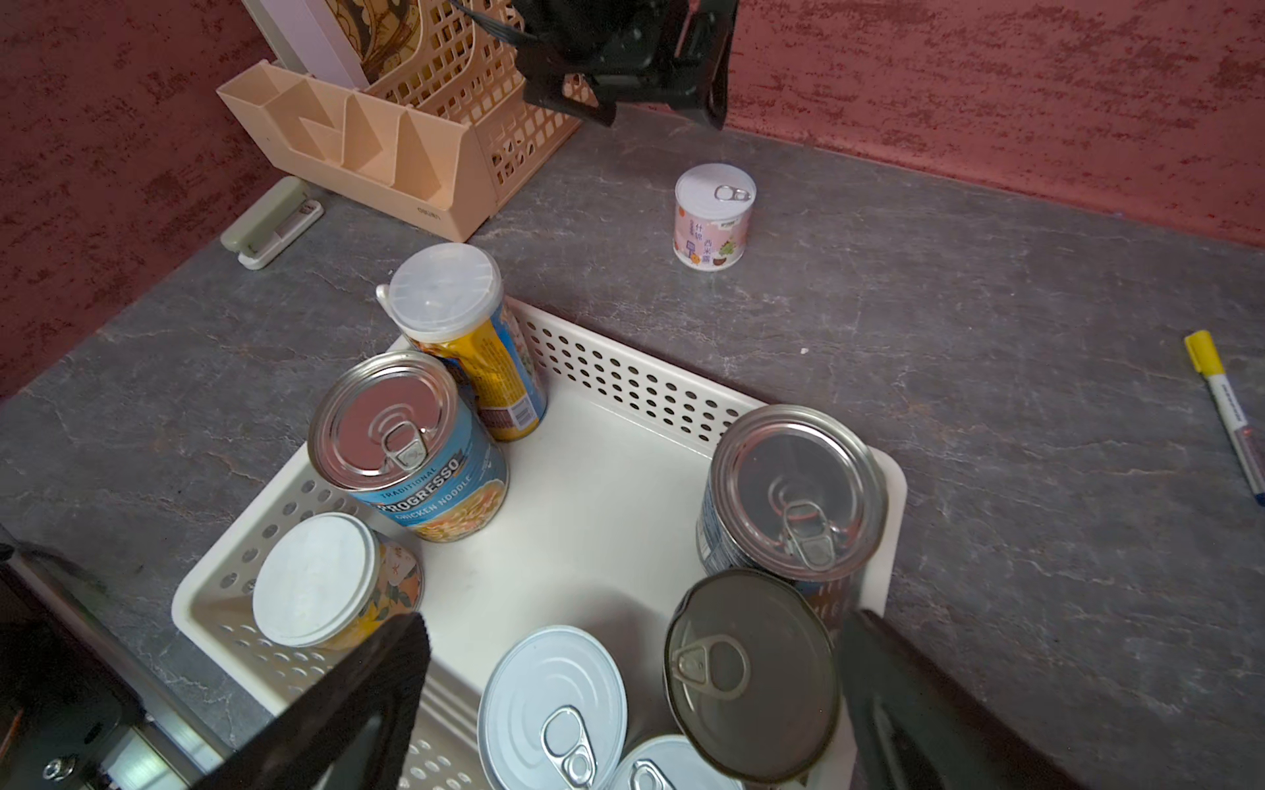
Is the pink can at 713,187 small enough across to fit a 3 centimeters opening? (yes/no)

No.

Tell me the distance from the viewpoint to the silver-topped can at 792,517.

219 millimeters.

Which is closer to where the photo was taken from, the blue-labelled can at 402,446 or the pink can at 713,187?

The blue-labelled can.

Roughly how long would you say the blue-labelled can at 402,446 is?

129 millimeters.

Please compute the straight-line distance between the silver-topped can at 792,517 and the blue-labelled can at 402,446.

213 millimeters.

